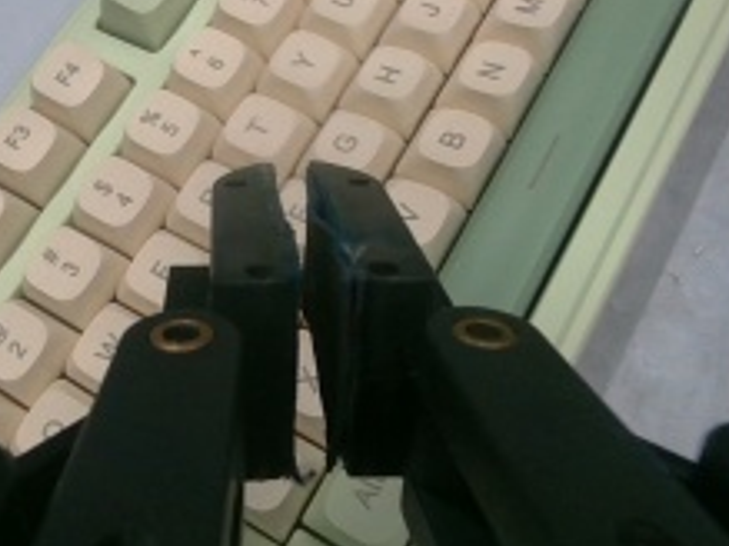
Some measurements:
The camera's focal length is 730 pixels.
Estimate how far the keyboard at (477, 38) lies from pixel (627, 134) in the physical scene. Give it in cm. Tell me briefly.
My estimate is 3.8 centimetres.

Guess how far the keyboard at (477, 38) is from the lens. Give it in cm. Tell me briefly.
Looks like 16.6 centimetres.

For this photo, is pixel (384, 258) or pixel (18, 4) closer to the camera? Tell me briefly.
The nearer one is pixel (384, 258).

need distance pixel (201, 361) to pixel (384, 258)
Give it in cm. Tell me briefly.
Best guess: 2.6 centimetres.

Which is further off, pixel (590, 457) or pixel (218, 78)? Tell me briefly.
The farther one is pixel (218, 78).

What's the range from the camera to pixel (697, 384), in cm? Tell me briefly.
The depth is 15.8 centimetres.

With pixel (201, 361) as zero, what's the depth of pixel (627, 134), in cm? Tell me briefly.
The gap is 8.5 centimetres.

